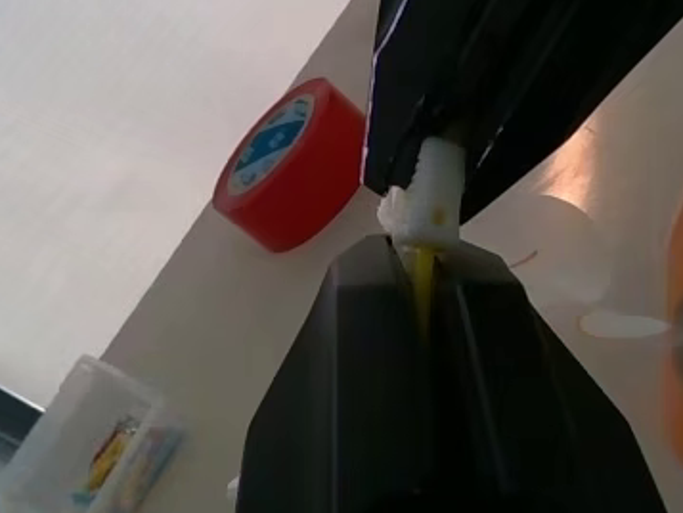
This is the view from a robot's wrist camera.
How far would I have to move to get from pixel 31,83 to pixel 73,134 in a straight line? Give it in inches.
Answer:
2.8 in
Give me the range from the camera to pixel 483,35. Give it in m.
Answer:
0.074 m
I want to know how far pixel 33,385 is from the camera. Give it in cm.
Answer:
87.0 cm
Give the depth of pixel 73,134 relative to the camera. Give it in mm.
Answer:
833 mm
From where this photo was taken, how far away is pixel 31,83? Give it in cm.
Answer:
80.0 cm
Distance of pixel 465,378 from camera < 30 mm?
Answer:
no
